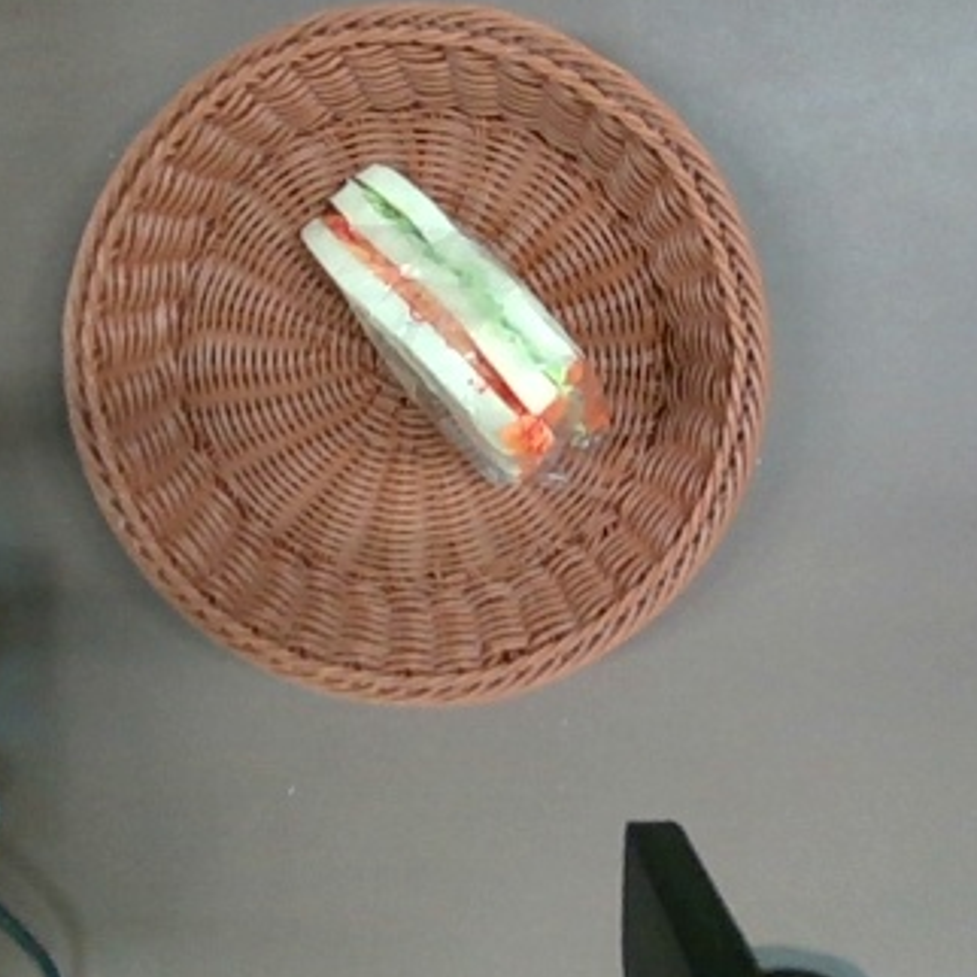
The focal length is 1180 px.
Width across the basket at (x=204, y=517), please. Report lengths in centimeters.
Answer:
I'd put it at 29.1 cm.
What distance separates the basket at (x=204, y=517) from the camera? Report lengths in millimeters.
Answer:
Looks like 535 mm.
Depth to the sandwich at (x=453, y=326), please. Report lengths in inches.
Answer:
17.1 in from the camera.
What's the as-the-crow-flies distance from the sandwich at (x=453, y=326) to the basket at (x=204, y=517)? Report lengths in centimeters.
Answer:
I get 17.0 cm.
